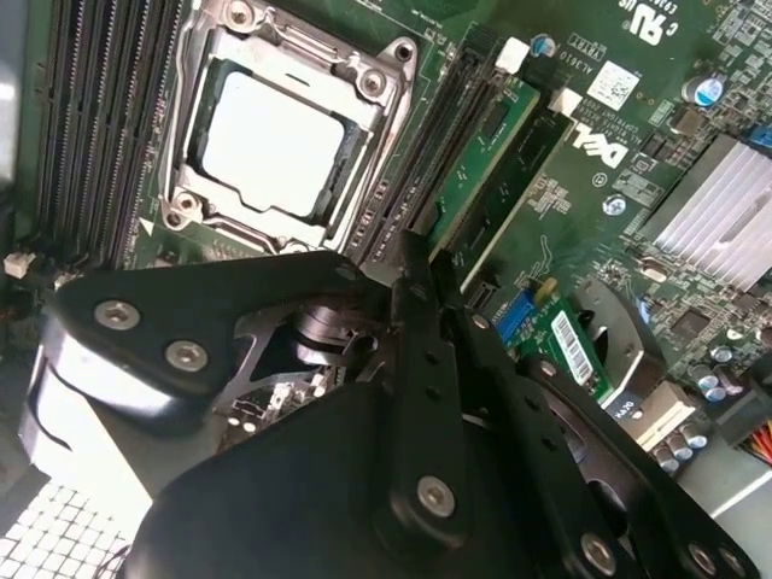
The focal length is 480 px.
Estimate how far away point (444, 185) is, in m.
0.174
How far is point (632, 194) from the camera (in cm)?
17.4
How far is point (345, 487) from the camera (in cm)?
6.8
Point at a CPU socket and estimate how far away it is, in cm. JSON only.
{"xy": [287, 117], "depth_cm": 16.2}
